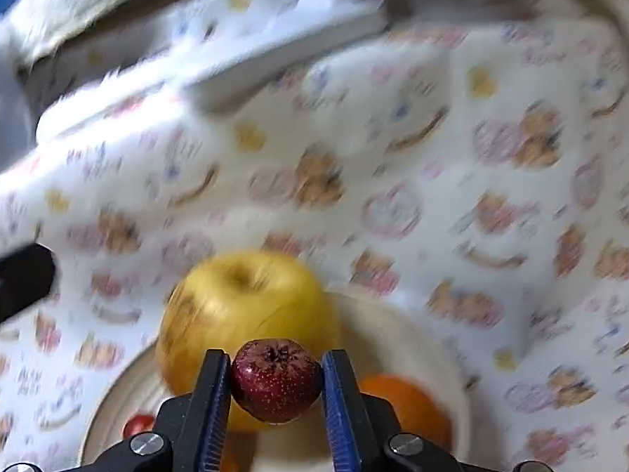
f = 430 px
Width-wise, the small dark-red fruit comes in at 2.5 cm.
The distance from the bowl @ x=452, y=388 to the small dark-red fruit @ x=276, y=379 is 10.3 cm.
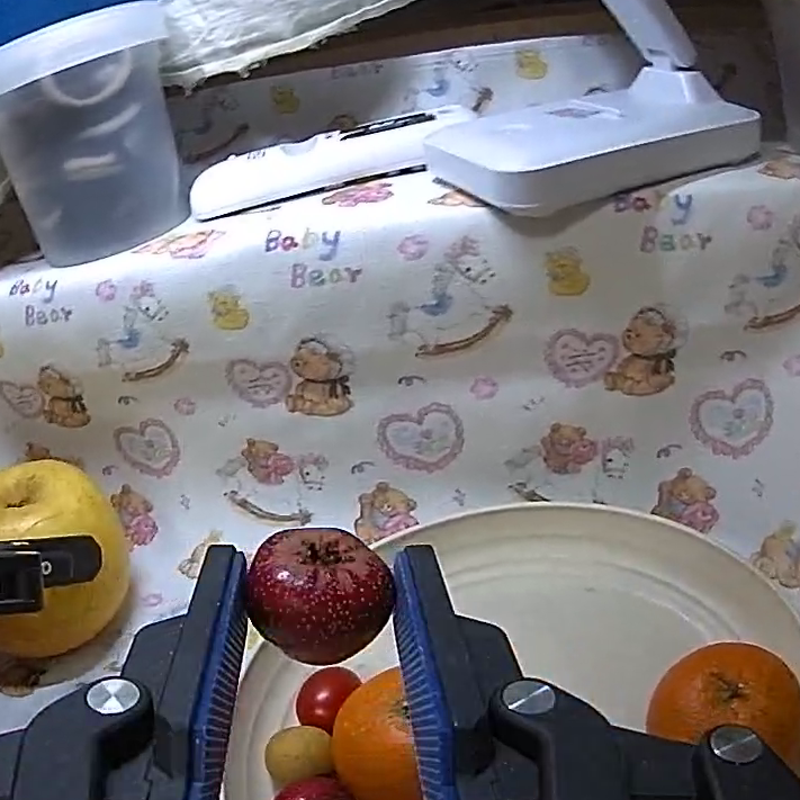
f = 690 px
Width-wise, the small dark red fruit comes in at 2.5 cm.
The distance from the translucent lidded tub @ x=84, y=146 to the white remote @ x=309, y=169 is 10.0 cm.
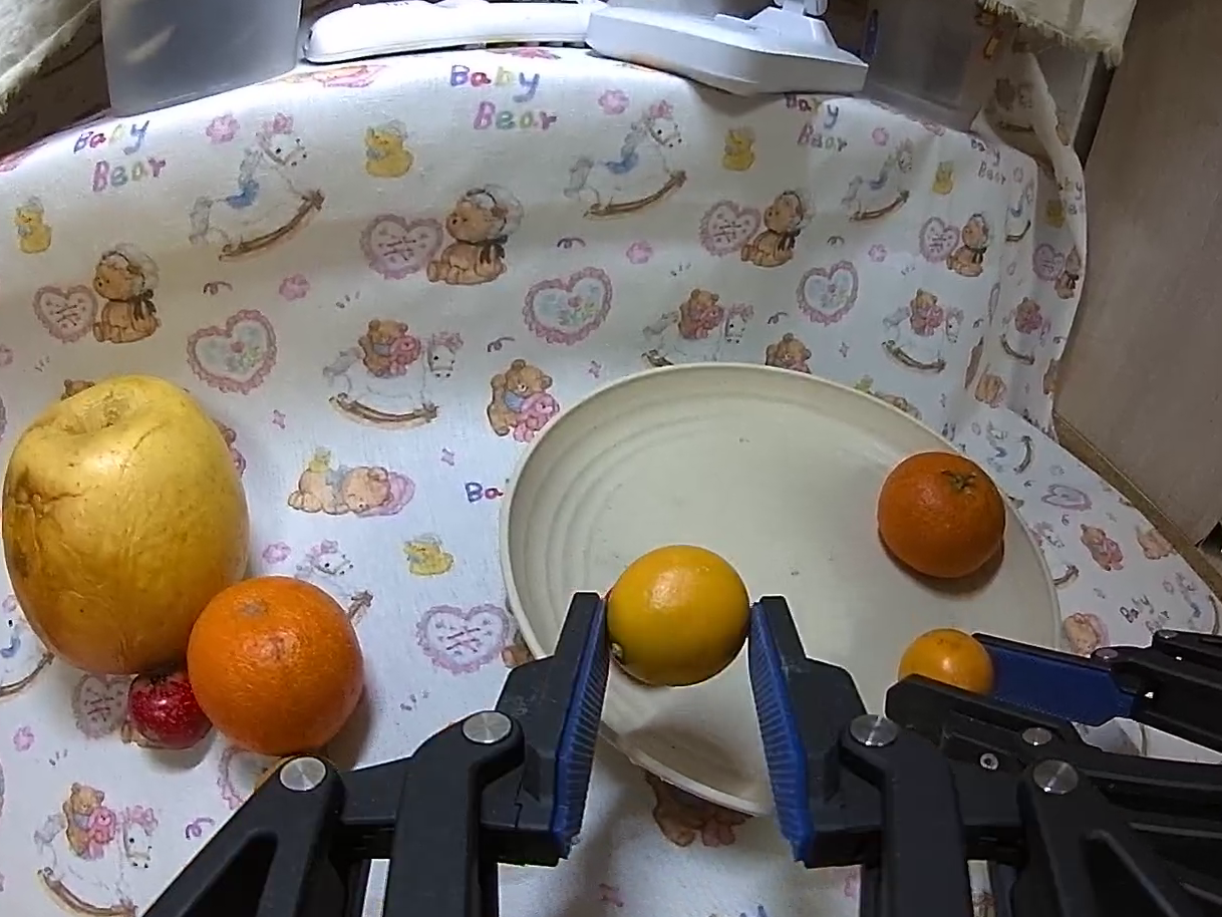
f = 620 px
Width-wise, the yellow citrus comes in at 2.8 cm.
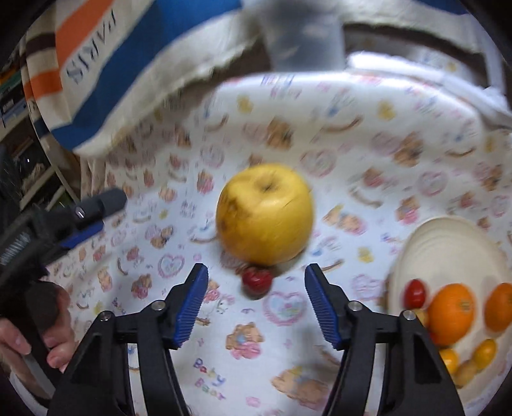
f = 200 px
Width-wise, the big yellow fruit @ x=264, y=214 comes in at 8.2 cm.
